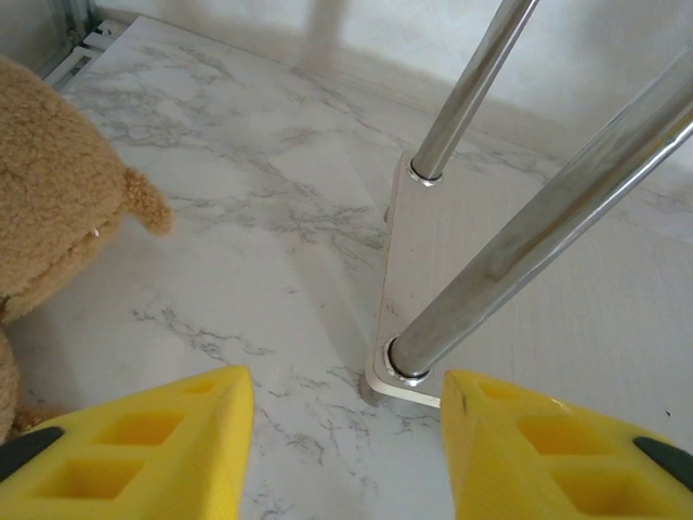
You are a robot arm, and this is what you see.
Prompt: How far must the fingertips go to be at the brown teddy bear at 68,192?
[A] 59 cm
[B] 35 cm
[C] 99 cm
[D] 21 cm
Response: D

